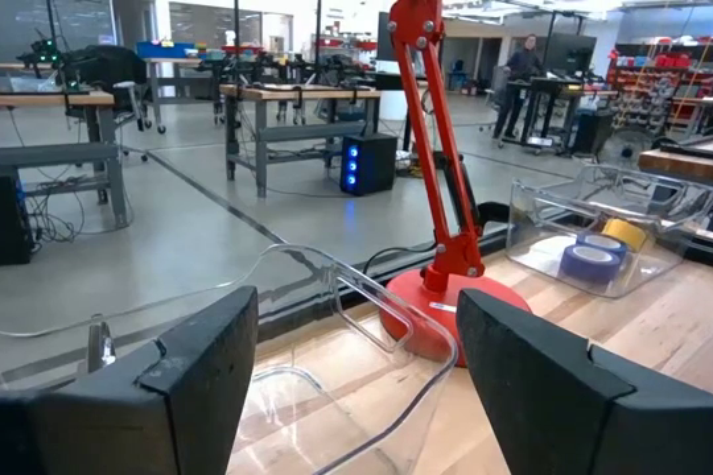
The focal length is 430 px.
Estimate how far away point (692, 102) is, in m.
3.866
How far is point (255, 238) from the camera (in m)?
2.811
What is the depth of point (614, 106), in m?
4.286
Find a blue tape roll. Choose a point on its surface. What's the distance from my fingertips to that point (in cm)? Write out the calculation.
Where the fingertips would meet: at (364, 316), depth ≈ 11.0 cm
Blue tape roll: at (590, 264), depth ≈ 51.7 cm
Ahead = object depth - fingertip depth = 51.7 - 11.0 = 40.7 cm
Right of the fingertips ≈ 31.4 cm
Down from the fingertips ≈ 0.9 cm
Total distance = sqrt(ahead^2 + right^2 + down^2) = sqrt(40.7^2 + 31.4^2 + 0.9^2) = 51.4 cm
